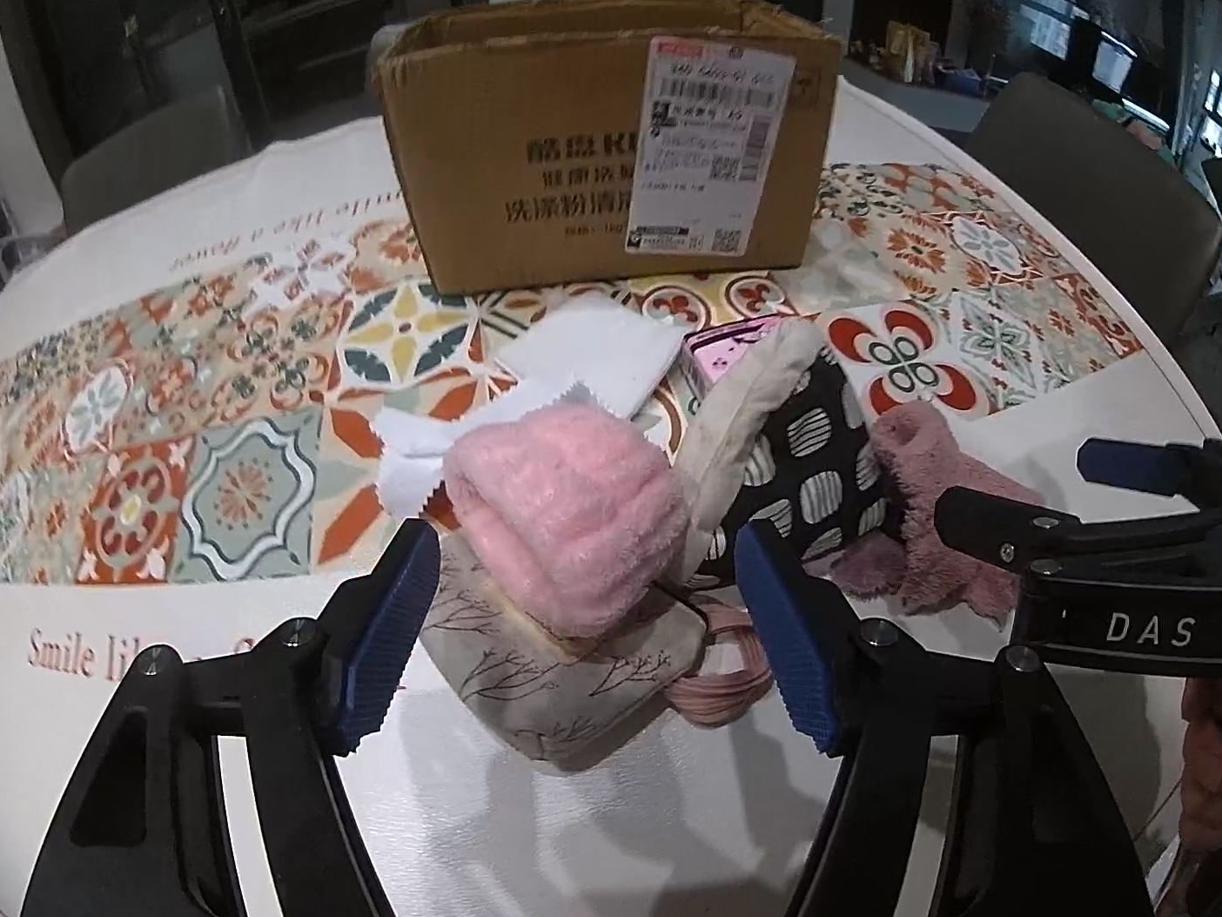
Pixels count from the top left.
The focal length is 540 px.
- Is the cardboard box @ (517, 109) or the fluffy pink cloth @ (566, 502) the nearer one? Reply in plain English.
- The cardboard box @ (517, 109) and the fluffy pink cloth @ (566, 502) differ in depth, and the closer of them is the fluffy pink cloth.
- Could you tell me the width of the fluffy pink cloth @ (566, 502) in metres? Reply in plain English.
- The fluffy pink cloth @ (566, 502) is approximately 0.069 metres in width.
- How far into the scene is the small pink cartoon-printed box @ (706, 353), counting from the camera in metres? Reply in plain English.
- The distance from the camera to the small pink cartoon-printed box @ (706, 353) is 0.236 metres.
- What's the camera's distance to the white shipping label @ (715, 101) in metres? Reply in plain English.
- The camera depth at the white shipping label @ (715, 101) is 0.226 metres.
